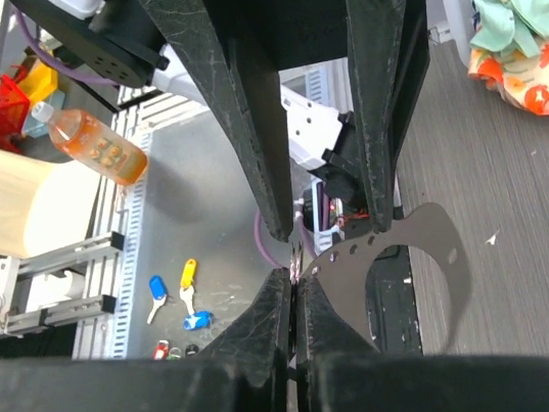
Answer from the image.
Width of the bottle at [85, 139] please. 74 millimeters
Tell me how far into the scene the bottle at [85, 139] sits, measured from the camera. 726 millimeters
